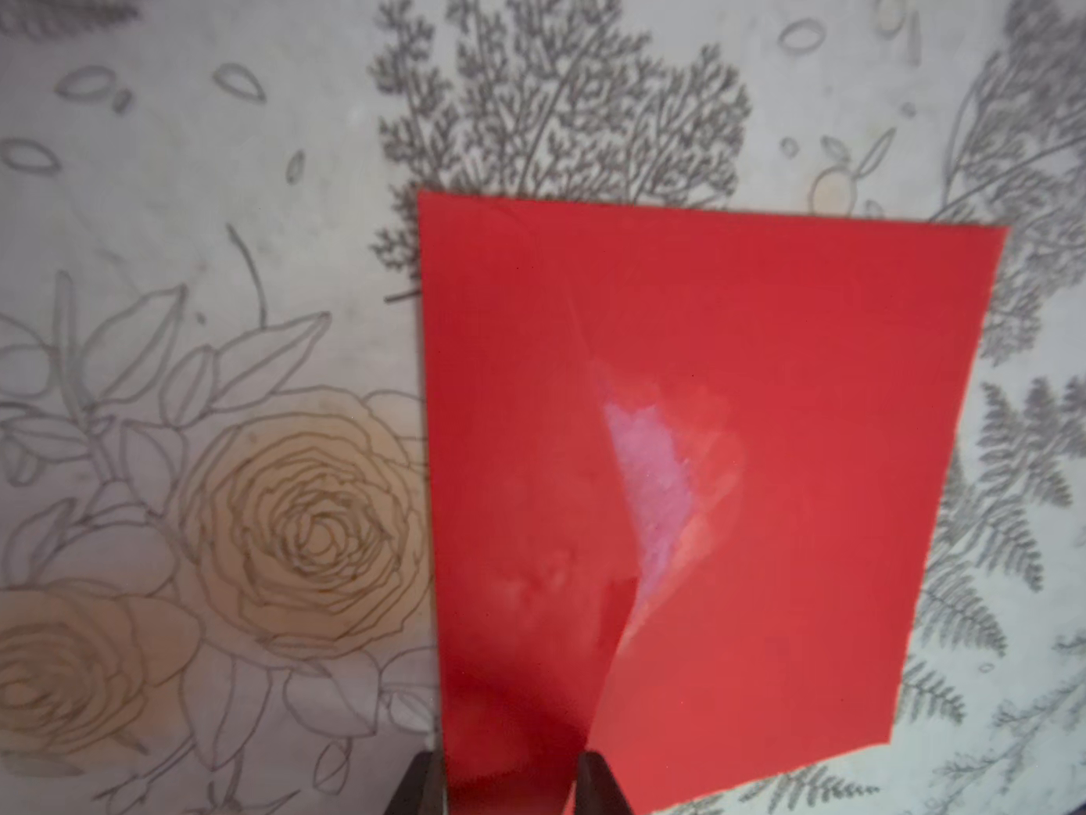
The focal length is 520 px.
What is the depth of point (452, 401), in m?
0.079
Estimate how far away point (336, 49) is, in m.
0.064
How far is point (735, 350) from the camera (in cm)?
8.9
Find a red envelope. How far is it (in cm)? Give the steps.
Location: (699, 381)
Endpoints: (674, 803), (711, 211)
Apparent span = √((711 - 674)² + (803 - 211)²) = 593 px
Physical span ≈ 11.0 cm
Depth = focal length · physical span / apparent span = 520 · 11.0 / 593 = 9.6 cm
